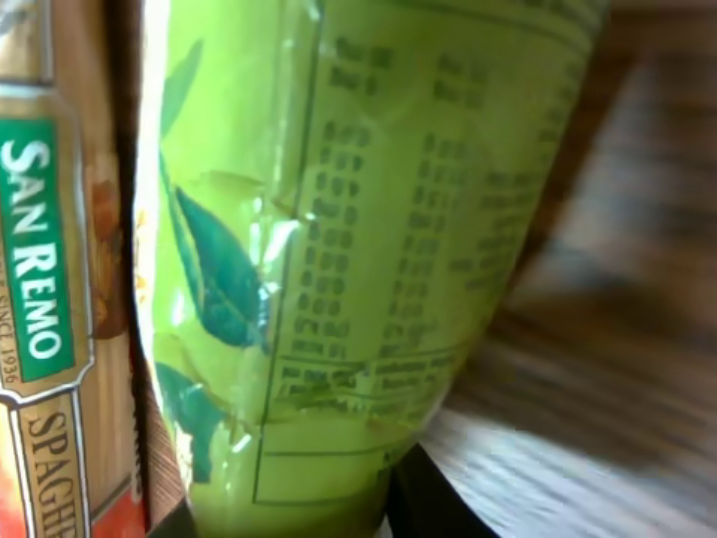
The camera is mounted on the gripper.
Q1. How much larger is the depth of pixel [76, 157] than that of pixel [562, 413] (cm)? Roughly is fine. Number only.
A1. 2

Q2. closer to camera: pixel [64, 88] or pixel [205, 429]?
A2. pixel [205, 429]

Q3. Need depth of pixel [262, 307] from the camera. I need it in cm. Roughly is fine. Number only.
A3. 5

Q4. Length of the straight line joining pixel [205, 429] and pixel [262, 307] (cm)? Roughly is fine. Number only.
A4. 2

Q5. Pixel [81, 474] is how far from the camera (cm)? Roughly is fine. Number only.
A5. 14

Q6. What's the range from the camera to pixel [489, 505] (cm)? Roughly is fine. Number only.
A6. 11

